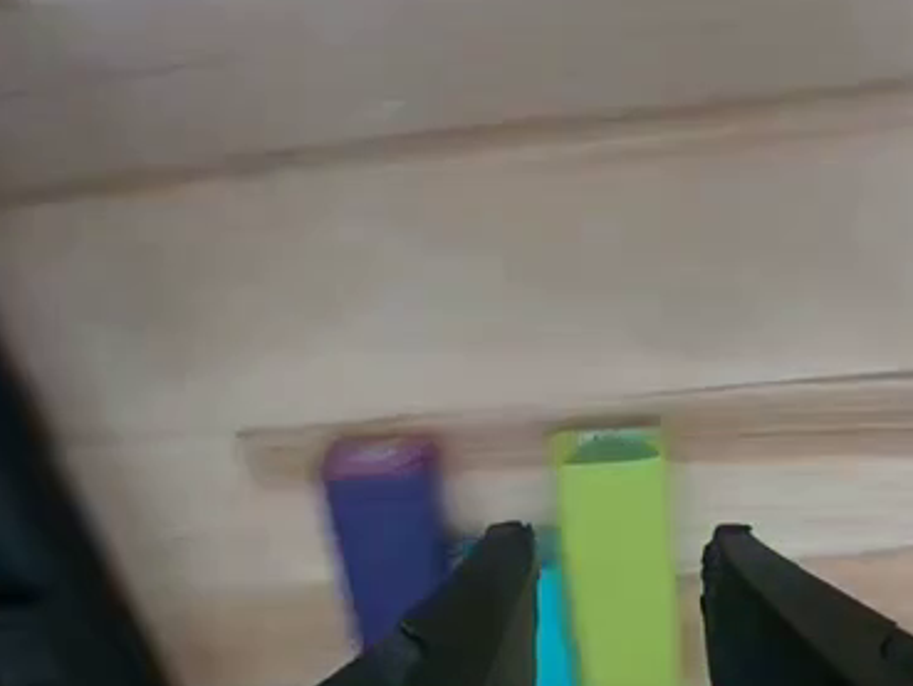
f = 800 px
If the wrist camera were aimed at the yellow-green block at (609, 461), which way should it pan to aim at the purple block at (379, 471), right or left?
Left.
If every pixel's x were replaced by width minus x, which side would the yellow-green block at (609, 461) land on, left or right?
Left.
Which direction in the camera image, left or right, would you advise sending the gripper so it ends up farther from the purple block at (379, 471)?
Right.
